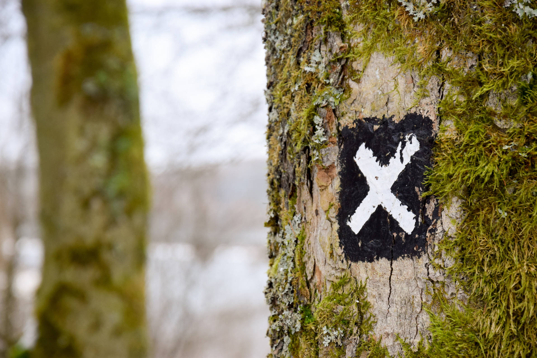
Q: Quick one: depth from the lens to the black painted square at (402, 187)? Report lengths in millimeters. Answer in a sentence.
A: Along the camera's viewing axis, the black painted square at (402, 187) is 358 mm out.
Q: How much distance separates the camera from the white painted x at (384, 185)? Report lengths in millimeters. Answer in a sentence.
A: From where the picture was taken, the white painted x at (384, 185) is about 365 mm away.
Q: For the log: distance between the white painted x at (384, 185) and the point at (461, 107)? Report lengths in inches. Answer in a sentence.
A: The white painted x at (384, 185) and the point at (461, 107) sit about 4 in from each other.
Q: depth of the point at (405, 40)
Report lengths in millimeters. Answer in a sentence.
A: The point at (405, 40) has a depth from the camera of 357 mm.
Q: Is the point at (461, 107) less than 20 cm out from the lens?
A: no
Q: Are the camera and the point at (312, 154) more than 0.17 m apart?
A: yes
